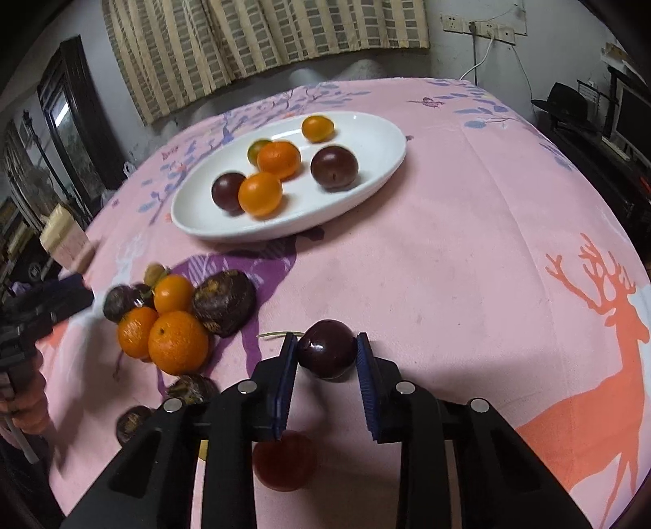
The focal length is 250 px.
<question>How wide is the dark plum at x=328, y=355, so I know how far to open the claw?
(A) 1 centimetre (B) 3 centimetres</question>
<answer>(B)</answer>
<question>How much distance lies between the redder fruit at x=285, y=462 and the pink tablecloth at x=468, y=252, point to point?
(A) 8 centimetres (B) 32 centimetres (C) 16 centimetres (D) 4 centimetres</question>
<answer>(C)</answer>
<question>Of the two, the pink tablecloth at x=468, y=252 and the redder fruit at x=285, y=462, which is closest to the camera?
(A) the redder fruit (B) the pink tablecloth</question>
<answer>(A)</answer>
